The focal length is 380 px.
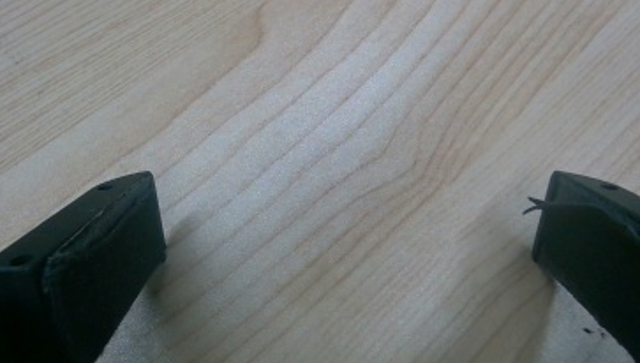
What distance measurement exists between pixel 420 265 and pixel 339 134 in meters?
0.042

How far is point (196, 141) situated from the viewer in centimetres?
10.8

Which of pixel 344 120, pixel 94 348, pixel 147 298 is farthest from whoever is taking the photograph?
pixel 344 120

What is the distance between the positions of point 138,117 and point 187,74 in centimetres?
2.0

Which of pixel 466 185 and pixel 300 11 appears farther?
pixel 300 11

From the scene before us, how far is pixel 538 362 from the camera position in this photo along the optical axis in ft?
0.282

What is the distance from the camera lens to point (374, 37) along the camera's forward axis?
0.409 ft

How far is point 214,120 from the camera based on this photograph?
0.365 feet

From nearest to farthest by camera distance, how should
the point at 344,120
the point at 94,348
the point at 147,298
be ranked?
the point at 94,348
the point at 147,298
the point at 344,120

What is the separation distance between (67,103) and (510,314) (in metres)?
0.135

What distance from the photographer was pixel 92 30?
0.125 m

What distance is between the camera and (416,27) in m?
0.127

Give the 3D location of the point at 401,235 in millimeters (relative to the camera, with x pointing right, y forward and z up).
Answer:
(21, 98, -14)

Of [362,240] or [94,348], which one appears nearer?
[94,348]

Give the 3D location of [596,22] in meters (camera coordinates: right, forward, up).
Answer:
(0.093, 0.129, 0.053)

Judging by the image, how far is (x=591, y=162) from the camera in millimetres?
107

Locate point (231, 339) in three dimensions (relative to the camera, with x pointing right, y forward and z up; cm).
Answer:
(-2.0, 8.7, -3.7)

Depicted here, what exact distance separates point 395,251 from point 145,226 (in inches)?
2.30

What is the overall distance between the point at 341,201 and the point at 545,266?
2.06 inches

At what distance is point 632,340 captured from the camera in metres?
0.064

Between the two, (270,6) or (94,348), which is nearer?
(94,348)

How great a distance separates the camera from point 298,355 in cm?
8.6

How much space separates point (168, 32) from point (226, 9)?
0.021 m
